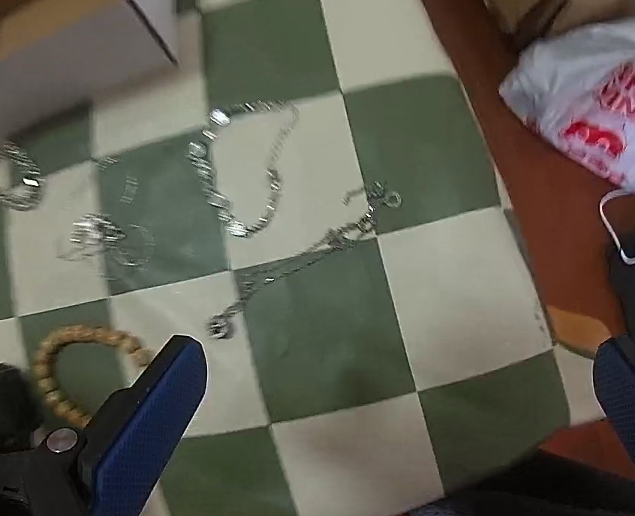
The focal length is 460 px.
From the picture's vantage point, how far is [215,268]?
23.3cm

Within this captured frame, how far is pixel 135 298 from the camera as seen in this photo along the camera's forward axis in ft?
0.774

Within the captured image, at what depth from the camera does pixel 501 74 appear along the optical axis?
66.5cm

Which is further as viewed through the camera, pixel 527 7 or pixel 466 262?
pixel 527 7

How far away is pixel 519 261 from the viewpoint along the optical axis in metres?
0.218

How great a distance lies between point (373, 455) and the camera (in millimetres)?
216

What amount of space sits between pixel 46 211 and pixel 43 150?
0.040m

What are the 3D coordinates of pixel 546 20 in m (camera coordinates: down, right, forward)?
(-0.343, 0.324, 0.545)

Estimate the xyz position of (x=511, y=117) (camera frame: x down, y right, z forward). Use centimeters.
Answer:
(-21.9, 30.1, 65.5)

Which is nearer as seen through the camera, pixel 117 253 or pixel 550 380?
pixel 550 380

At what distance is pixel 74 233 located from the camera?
24.4 cm

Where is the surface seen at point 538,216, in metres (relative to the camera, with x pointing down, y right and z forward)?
(-0.059, 0.330, 0.636)

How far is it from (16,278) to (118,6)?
17.3cm

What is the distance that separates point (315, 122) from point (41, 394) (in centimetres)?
23.0

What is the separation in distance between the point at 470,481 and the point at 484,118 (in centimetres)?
58.9

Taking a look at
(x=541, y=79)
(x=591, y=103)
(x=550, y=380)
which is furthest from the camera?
(x=541, y=79)

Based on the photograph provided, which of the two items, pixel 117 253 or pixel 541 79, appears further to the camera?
pixel 541 79

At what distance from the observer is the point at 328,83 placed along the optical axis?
23.6cm

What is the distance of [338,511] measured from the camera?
8.46 inches

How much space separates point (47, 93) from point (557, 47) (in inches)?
24.78

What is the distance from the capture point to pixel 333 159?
0.760 ft

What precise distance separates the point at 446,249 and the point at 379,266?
1.36 inches

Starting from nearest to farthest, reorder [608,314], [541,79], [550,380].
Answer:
[550,380] < [541,79] < [608,314]
